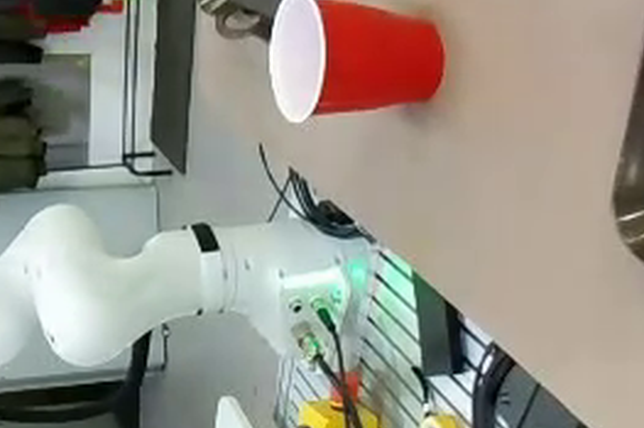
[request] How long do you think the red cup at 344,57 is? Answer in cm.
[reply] 13.1
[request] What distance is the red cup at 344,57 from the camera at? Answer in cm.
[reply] 58.3
